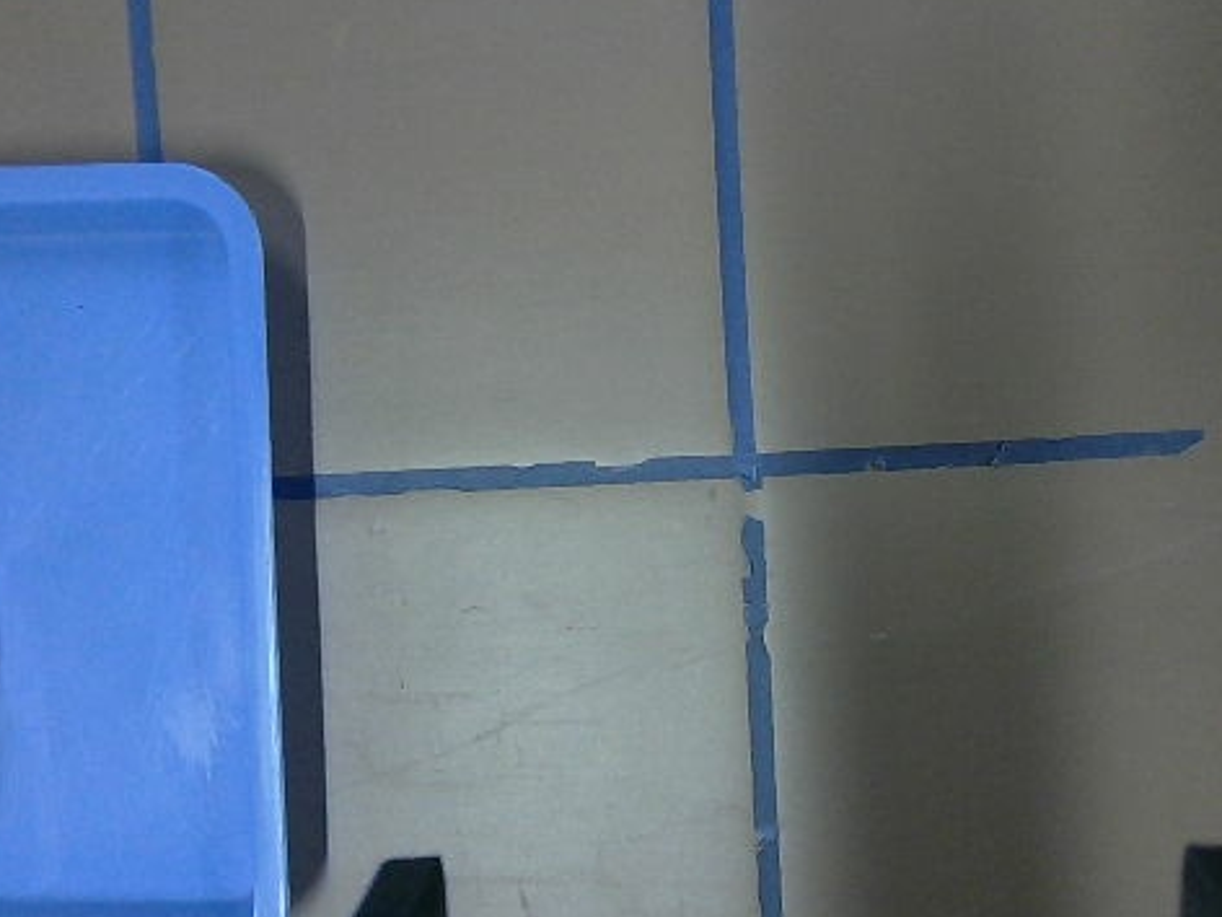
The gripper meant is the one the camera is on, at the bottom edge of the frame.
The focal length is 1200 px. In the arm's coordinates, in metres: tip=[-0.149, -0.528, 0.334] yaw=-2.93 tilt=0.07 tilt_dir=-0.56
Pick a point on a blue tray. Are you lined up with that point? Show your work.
Blue tray: at (78, 454)
Where the gripper would land: (780, 533)
Error right in the picture ≈ -0.294 m
Error up in the picture ≈ 0.037 m
Picture right, in the arm's axes = (cos(yaw), sin(yaw)) = (cos(-2.93), sin(-2.93)) = (-0.978, -0.210)
Picture up, in the arm's axes = (-sin(yaw), cos(yaw)) = (0.210, -0.978)
Move = error right × picture right + error up × picture up = -0.294 × (-0.978, -0.210) + 0.037 × (0.210, -0.978) = (0.295, 0.026) m
New position = tip + move = (-0.149, -0.528) + (0.295, 0.026) = (0.146, -0.502) m
Distance to move = √(0.295² + 0.026²) = 0.296 m
Lined up (within 0.02 m)? 0.296 ≥ 0.02, so no
